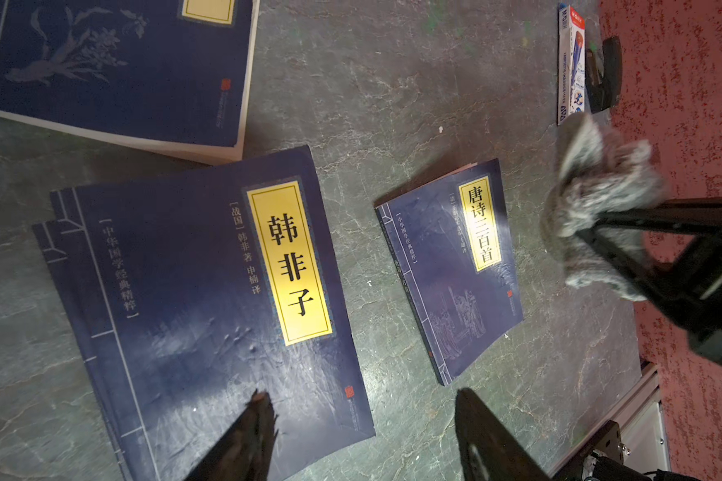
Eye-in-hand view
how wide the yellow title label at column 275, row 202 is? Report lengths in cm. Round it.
It's about 3 centimeters across.
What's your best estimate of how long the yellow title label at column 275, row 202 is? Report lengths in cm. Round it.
Best guess, 9 centimeters.
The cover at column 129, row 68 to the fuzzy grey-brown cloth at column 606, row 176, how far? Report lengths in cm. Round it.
roughly 29 centimeters
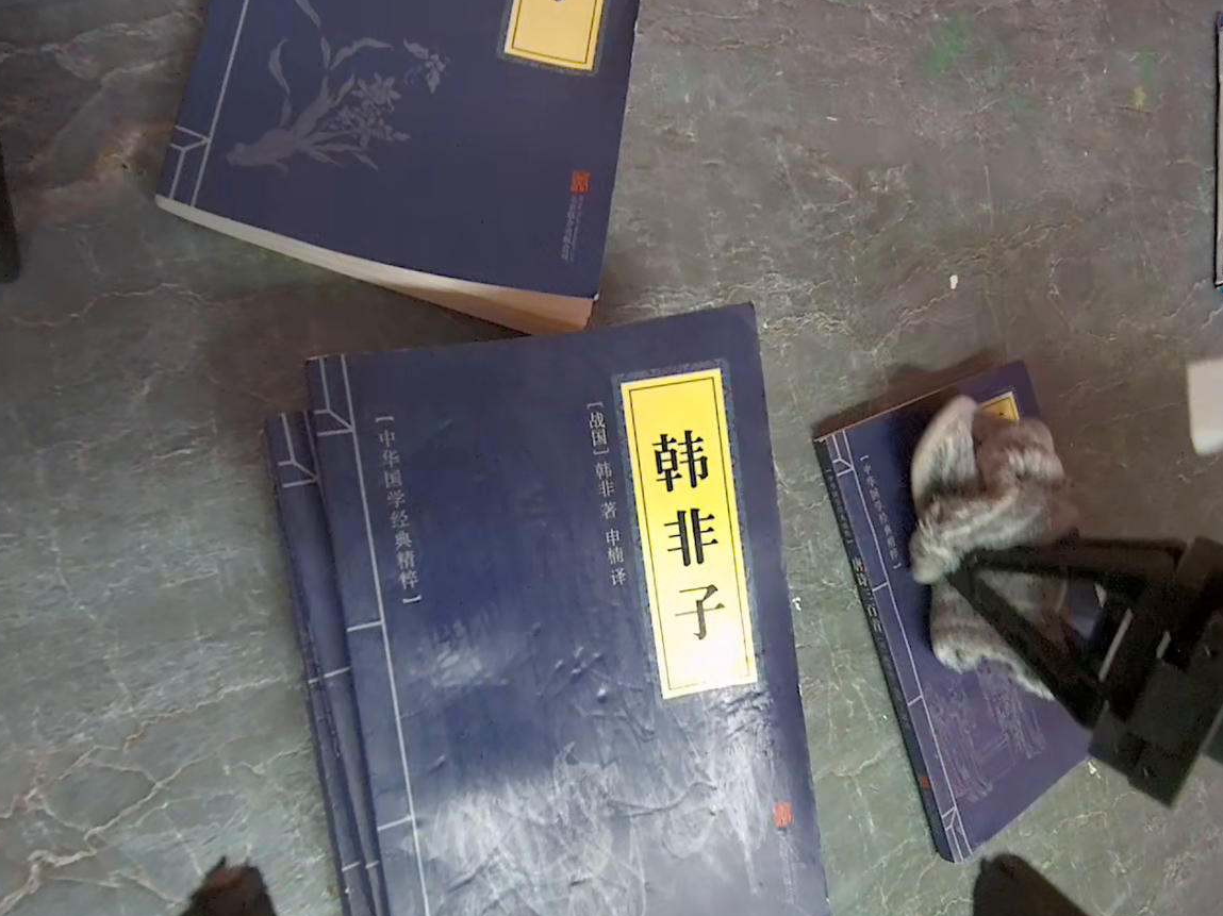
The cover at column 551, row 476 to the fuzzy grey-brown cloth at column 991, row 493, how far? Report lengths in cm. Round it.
roughly 20 centimeters
